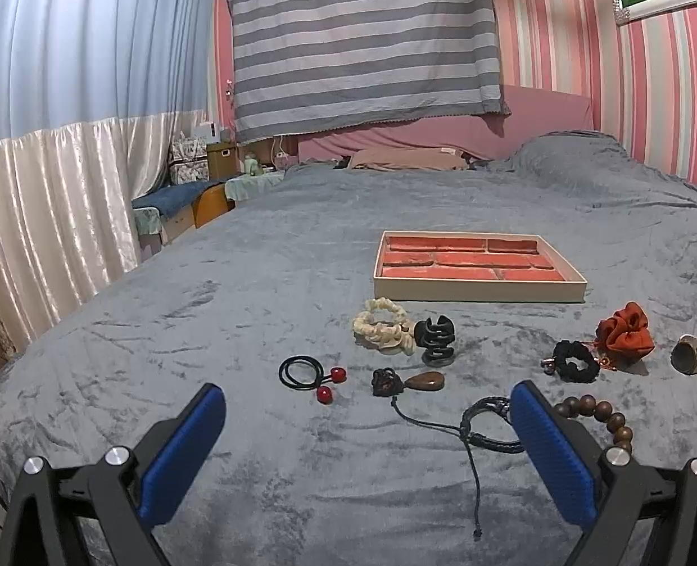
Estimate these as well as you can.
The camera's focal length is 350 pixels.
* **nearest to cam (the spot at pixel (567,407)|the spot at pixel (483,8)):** spot at pixel (567,407)
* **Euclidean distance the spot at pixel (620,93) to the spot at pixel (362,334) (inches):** 86.6
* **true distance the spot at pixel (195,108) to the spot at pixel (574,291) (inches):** 104.6
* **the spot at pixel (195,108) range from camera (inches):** 86.3
